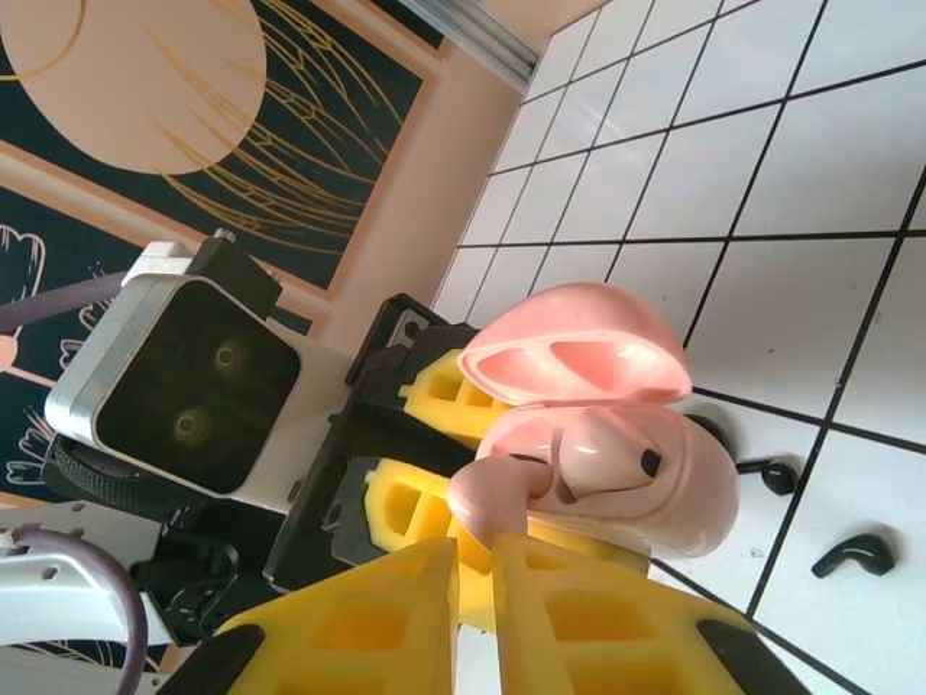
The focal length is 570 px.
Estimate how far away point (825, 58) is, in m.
0.353
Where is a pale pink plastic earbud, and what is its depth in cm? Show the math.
Location: (489, 491)
Opposite edges: (472, 535), (515, 455)
Size in the image = sqrt((515 - 472)^2 + (535 - 455)^2) = 91 px
True size: about 1.5 cm
Distance = focal length * true size / size in the image = 570 * 1.5 / 91 = 9.4 cm
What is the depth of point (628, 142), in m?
0.497
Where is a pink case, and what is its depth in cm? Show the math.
Location: (586, 361)
Opposite edges: (534, 297), (641, 542)
Size in the image = sqrt((641 - 534)^2 + (542 - 297)^2) = 267 px
True size: about 4.4 cm
Distance = focal length * true size / size in the image = 570 * 4.4 / 267 = 9.4 cm
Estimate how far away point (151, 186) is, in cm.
63.8
